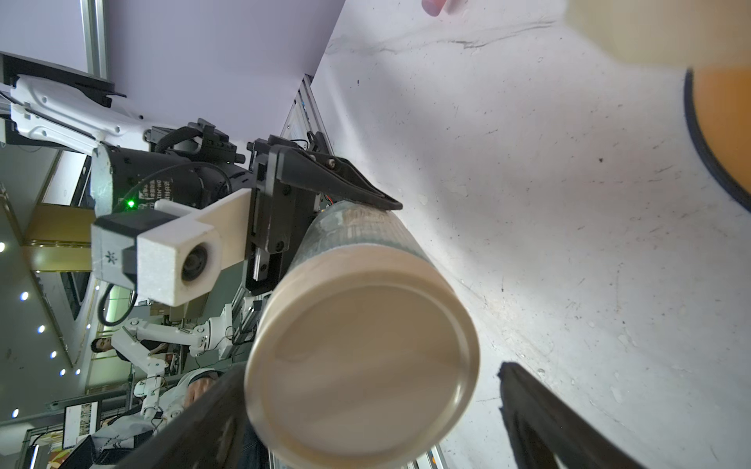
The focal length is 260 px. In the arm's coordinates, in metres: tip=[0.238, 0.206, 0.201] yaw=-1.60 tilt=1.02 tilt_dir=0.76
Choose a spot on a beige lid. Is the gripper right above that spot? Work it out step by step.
Beige lid: pixel (363, 364)
Where the gripper would land: (372, 379)
Offset right in the image ≈ 0.003 m
Offset up in the image ≈ 0.006 m
Image right, in the arm's axes = (cos(yaw), sin(yaw)) = (cos(-1.60), sin(-1.60)) = (-0.029, -1.000)
Image up, in the arm's axes = (-sin(yaw), cos(yaw)) = (1.000, -0.029)
Move = offset right · image right + offset up · image up = 0.003 · (-0.029, -1.000) + 0.006 · (1.000, -0.029) = (0.006, -0.003) m
Target = tip + move = (0.238, 0.206) + (0.006, -0.003) = (0.244, 0.203) m
Distance to move = √(0.006² + (-0.003)²) = 0.007 m
Lined up (within 0.02 m)? 0.007 < 0.02, so yes
